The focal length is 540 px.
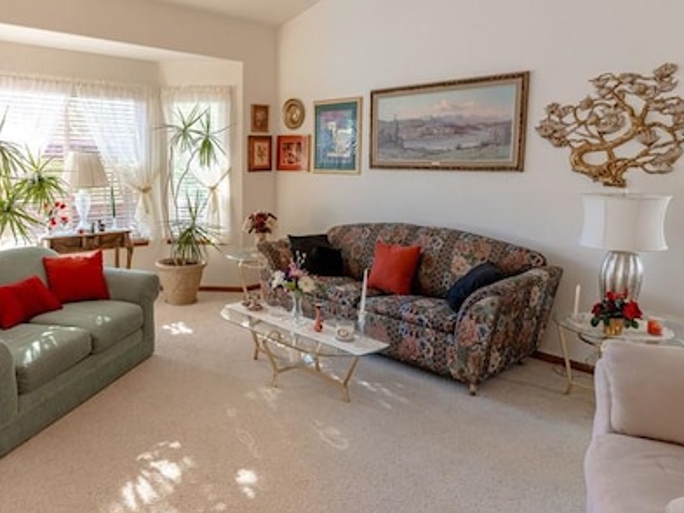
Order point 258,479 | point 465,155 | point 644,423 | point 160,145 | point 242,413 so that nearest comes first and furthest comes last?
1. point 644,423
2. point 258,479
3. point 242,413
4. point 465,155
5. point 160,145

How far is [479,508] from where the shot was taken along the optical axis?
2542 mm

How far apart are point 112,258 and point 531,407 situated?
13.7 ft

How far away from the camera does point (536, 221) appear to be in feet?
14.4

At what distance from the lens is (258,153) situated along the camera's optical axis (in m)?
5.91

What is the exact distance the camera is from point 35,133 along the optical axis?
4.76 meters

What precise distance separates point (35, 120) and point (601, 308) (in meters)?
4.90

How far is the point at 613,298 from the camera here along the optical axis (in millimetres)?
3351

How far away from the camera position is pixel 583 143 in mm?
4080

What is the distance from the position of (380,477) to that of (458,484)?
366 mm

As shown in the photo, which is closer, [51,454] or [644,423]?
[644,423]

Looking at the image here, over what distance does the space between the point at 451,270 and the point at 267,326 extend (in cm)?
162

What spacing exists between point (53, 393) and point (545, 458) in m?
2.71

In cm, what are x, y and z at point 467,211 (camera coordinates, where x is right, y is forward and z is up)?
(104, 475, 39)

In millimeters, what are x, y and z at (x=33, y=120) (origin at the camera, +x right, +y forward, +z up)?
(-2966, 4737, 1308)

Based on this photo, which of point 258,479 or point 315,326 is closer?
point 258,479

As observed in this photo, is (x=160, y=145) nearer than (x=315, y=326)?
No

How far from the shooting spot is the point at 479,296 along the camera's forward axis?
3.63m

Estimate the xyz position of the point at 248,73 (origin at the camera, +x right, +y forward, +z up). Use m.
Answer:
(-1.03, 5.65, 1.99)

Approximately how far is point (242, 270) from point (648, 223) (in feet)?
12.6

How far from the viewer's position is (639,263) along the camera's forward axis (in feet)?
12.0

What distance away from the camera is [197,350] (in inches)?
166

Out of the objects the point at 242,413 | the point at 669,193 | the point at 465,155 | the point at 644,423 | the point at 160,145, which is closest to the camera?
the point at 644,423
